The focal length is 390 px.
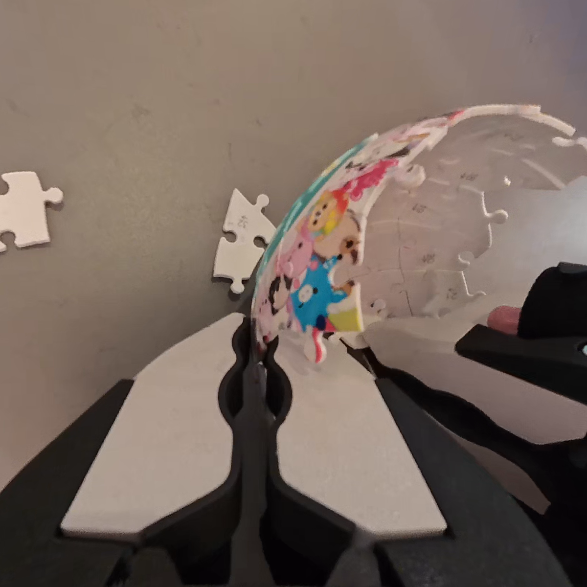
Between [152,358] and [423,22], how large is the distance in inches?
9.42

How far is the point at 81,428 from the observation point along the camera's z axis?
0.07 meters

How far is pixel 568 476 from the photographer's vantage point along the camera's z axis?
0.12 meters

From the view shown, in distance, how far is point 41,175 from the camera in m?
0.15

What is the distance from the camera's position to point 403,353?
0.520 feet

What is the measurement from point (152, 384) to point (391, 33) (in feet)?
0.77

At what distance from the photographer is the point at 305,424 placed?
0.08 metres

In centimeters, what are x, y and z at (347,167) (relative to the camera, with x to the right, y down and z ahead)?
(1.3, -3.0, 10.7)

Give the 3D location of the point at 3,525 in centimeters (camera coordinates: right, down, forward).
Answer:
(-4.7, 3.8, 5.5)

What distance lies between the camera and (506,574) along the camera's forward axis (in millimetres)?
55

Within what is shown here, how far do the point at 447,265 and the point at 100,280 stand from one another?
0.15 meters

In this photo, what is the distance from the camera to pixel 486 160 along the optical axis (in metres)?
0.14

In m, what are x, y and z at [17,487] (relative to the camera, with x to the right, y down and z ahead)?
(-0.049, 0.034, 0.061)

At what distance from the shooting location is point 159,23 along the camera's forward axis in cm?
18.5

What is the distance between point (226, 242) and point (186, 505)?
0.425ft

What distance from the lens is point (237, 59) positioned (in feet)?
0.65
